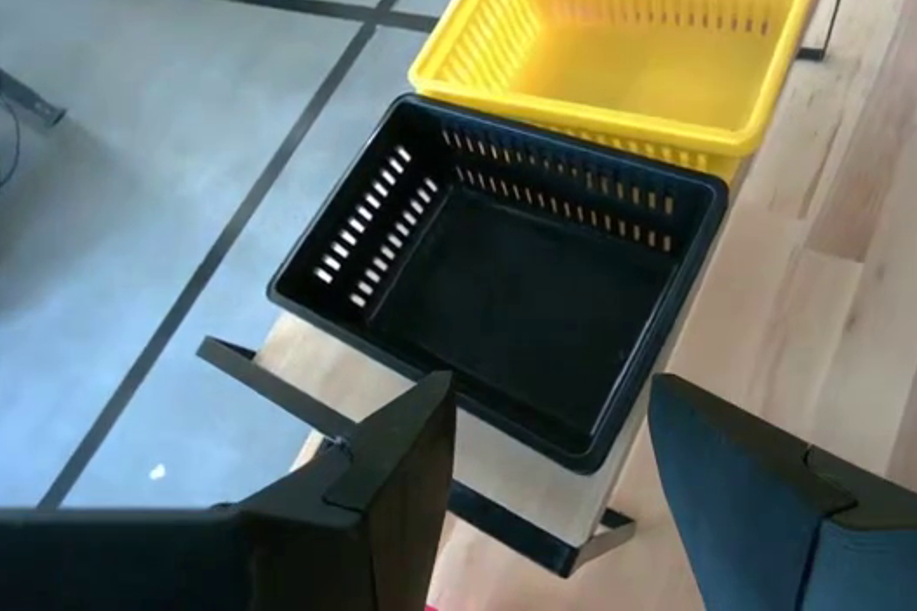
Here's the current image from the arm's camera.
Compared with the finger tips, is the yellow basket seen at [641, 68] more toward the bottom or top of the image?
The yellow basket seen at [641, 68] is closer to the top edge than the finger tips.
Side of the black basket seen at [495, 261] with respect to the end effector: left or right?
The answer is left.
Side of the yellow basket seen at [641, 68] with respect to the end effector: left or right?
The answer is right.
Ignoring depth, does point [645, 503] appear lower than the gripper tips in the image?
Yes.
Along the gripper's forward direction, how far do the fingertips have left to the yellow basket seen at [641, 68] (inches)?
About 8.8 inches along the axis.
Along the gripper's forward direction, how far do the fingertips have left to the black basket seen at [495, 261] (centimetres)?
Estimated 15.8 centimetres.
